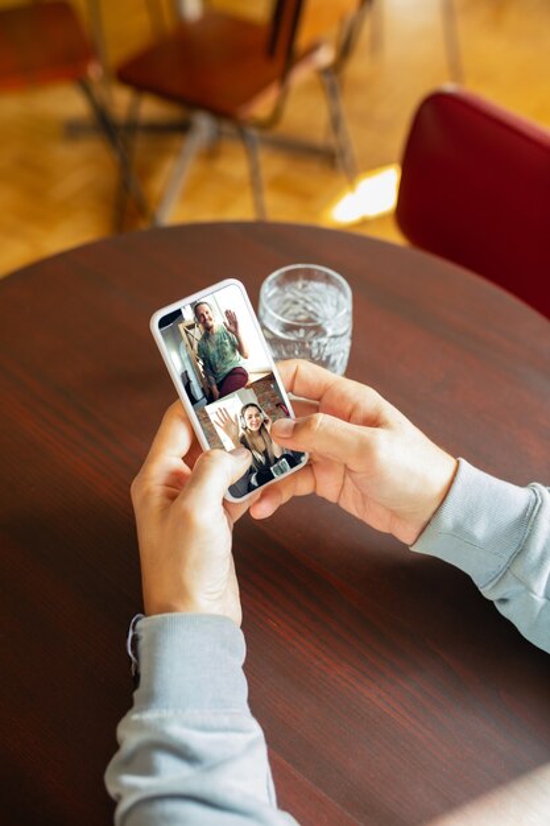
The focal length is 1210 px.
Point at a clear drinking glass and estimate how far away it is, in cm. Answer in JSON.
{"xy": [307, 316], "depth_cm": 92.3}
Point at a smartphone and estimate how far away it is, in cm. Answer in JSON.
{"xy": [227, 379], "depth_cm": 81.4}
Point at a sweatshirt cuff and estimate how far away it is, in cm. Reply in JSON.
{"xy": [479, 524], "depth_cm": 77.5}
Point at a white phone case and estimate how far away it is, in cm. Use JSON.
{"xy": [198, 371], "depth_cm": 80.7}
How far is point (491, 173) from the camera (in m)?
1.091
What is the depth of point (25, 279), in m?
0.982
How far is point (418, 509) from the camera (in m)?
0.784
